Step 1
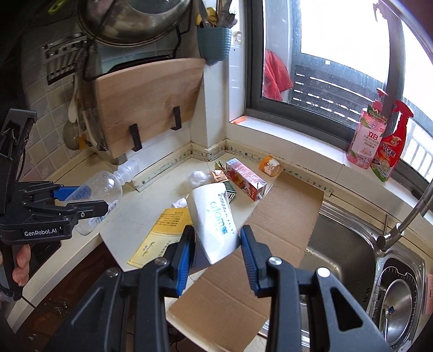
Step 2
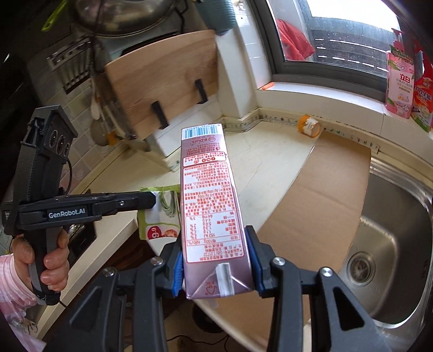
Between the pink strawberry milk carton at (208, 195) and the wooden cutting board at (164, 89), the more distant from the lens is the wooden cutting board.
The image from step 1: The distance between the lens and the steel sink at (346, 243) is 15.5 inches.
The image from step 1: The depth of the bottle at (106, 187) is 6.6 inches.
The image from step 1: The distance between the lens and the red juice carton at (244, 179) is 17.5 inches.
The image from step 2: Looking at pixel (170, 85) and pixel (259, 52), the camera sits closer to pixel (170, 85).
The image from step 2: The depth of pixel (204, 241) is 3.7 inches.
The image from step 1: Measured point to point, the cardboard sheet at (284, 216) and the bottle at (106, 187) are 15.4 inches apart.
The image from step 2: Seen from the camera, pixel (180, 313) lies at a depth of 31.7 inches.
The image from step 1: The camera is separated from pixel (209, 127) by 21.4 inches.
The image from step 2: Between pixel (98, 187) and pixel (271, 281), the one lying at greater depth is pixel (98, 187).
